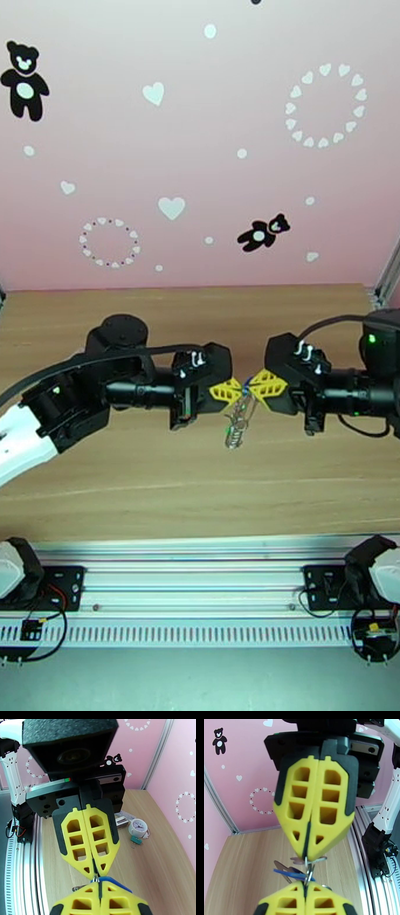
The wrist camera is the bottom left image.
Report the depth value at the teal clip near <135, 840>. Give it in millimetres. 594 millimetres
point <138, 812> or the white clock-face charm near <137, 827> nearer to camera the white clock-face charm near <137, 827>
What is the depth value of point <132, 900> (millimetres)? 63 millimetres
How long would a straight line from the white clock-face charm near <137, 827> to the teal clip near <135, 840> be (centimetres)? 7.2 centimetres
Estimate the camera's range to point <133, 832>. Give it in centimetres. 61.0 centimetres
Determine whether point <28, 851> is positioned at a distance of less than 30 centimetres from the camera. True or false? false
